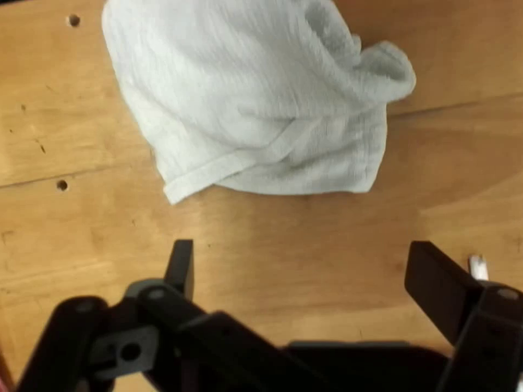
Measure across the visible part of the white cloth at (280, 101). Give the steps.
Actual size ≈ 19.7 cm
Endpoints: (126, 101), (389, 101)
Size in the image = 389 - 126 = 263 px
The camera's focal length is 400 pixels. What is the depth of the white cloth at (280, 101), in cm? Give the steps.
Depth = focal length × actual size / size in the image = 400 × 19.7 / 263 = 30.0 cm
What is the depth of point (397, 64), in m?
0.286
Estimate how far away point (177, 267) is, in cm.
13.2
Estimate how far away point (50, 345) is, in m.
0.092
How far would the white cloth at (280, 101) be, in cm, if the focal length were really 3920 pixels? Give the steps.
Depth = focal length × actual size / size in the image = 3920 × 19.7 / 263 = 293.6 cm
